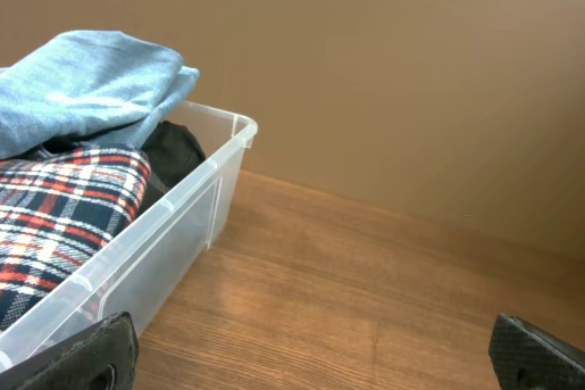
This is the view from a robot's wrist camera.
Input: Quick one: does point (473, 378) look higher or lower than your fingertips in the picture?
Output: Lower.
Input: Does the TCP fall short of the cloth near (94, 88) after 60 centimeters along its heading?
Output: Nope.
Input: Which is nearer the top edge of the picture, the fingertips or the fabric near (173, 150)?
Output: The fabric near (173, 150).
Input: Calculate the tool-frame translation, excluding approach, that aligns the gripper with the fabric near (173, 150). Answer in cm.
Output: Left: 16.2 centimeters, then down: 4.8 centimeters.
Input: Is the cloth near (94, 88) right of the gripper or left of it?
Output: Left.
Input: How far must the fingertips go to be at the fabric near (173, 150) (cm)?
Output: ~34.9 centimeters.
